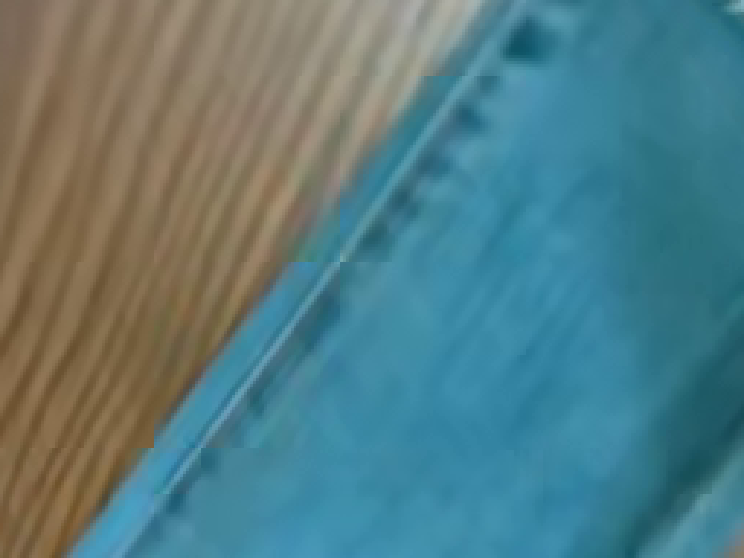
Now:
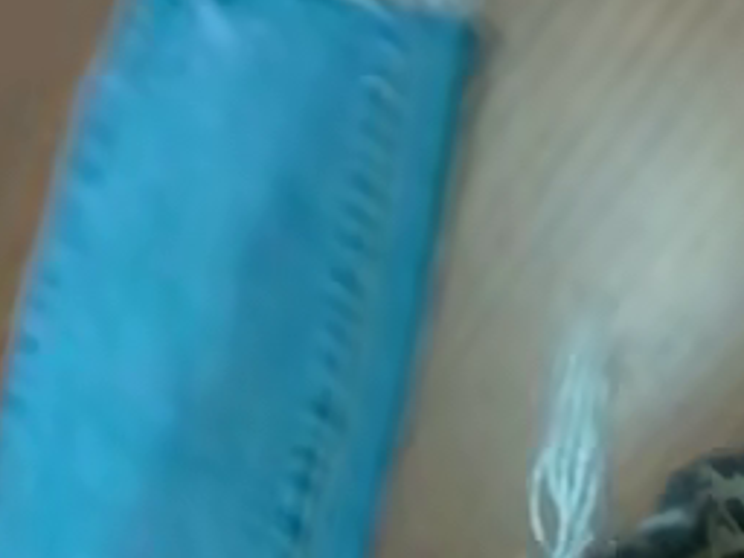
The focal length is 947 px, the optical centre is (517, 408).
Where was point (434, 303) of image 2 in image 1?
out of view
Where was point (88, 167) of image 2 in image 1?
out of view
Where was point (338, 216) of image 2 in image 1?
out of view
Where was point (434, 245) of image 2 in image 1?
out of view
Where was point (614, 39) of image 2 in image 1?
out of view
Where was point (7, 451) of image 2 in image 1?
out of view
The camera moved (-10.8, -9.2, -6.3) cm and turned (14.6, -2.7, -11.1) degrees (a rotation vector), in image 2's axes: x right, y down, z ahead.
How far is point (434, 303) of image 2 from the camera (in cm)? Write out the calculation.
In image 1: out of view, so can't triangulate
Estimated depth ≈ 31.0 cm
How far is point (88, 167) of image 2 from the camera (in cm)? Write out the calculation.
In image 1: out of view, so can't triangulate
Estimated depth ≈ 33.7 cm
